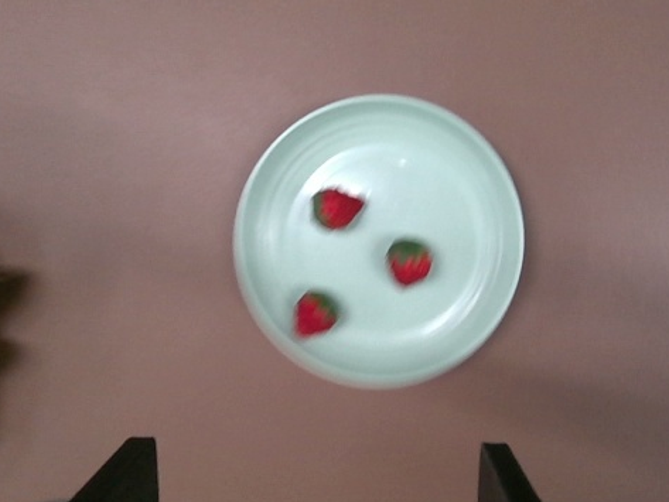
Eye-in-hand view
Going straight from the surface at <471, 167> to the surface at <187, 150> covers 0.21 meters.
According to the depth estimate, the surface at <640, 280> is 0.37 meters from the camera.
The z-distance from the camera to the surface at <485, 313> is 0.37 meters.
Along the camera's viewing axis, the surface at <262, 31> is 0.40 meters out.
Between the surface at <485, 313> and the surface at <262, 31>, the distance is 0.26 meters.
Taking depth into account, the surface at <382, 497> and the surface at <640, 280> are 0.25 meters apart.
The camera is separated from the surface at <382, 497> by 0.42 meters.
